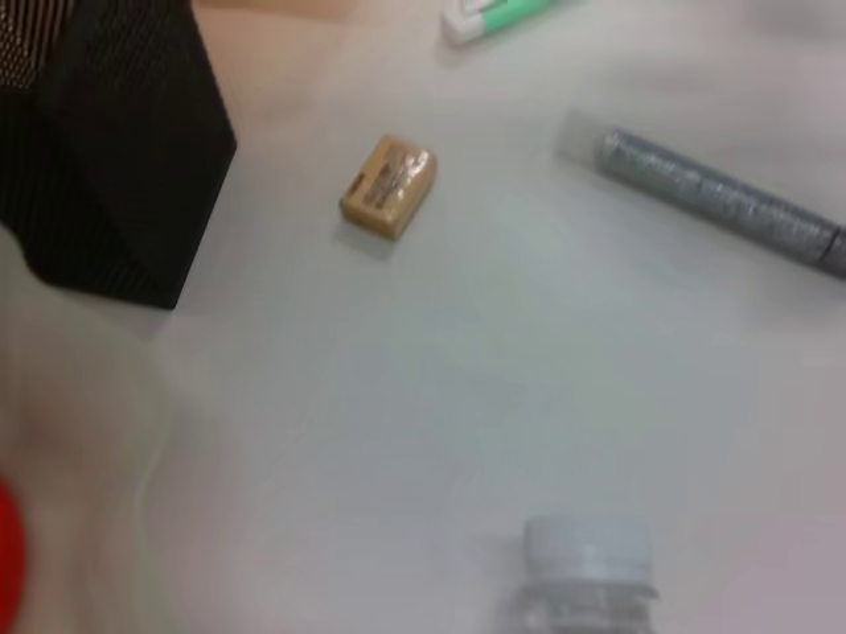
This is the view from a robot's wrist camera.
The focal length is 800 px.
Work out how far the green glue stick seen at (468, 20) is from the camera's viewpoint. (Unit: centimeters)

approximately 31.1 centimeters

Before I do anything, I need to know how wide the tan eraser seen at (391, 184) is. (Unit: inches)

approximately 0.9 inches

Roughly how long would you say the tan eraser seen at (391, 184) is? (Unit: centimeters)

approximately 3.5 centimeters

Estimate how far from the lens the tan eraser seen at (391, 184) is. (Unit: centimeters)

approximately 28.0 centimeters

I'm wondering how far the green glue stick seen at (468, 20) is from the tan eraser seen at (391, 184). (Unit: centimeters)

approximately 7.9 centimeters

